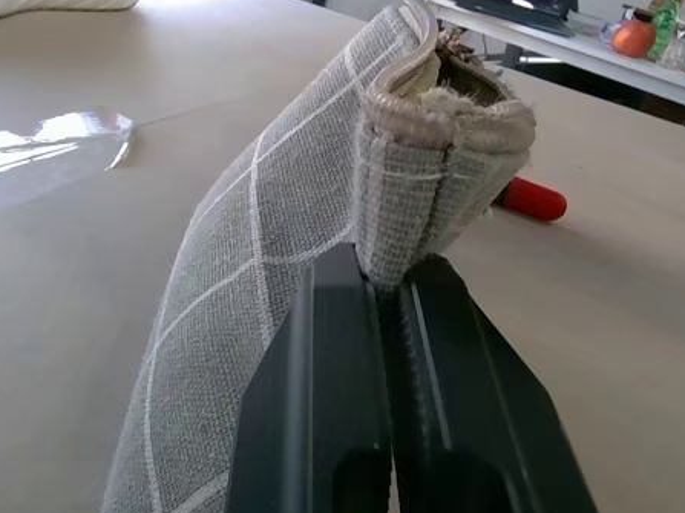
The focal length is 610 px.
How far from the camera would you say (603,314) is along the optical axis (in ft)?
0.805

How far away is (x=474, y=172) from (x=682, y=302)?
0.243 metres

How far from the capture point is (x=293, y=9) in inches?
26.12

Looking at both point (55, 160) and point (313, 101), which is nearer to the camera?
point (313, 101)

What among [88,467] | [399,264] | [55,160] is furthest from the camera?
[55,160]

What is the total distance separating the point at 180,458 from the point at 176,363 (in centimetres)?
2.1

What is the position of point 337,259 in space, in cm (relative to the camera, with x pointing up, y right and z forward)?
(0.0, -0.1, 8.2)

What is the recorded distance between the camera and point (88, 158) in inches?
9.94

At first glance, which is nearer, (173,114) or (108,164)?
(108,164)

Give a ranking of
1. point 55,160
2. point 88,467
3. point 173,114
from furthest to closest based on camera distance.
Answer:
point 173,114 > point 55,160 > point 88,467

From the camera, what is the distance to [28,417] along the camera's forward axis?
13.8 cm

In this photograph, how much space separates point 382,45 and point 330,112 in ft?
0.061

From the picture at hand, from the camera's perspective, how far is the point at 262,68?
0.432m

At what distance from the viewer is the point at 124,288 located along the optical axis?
18.7 centimetres

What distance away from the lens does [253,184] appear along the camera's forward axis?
13.3cm

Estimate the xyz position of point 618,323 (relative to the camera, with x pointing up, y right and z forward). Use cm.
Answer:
(-2.6, 10.7, 24.2)

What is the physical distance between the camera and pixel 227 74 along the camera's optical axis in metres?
0.403

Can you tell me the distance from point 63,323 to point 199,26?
39.5 cm

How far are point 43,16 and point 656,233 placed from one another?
0.429m

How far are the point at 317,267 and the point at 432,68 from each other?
0.119 feet

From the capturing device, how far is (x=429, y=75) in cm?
8.8

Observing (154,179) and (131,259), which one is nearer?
(131,259)

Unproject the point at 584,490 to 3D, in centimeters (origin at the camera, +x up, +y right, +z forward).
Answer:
(-2.2, 2.3, 6.0)
